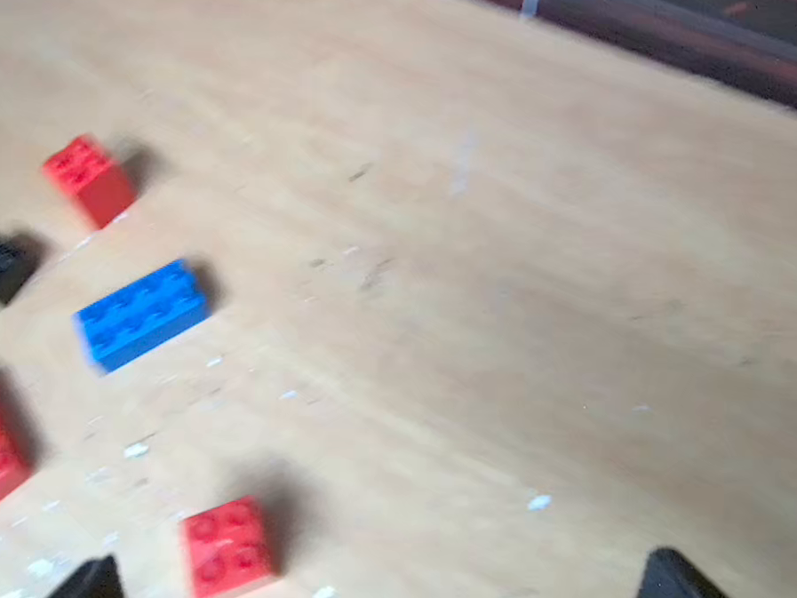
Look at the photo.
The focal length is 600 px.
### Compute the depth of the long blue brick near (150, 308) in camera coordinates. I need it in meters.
around 0.325 m

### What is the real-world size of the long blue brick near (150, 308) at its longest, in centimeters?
around 6.4 cm

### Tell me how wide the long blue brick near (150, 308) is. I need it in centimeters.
around 3.6 cm

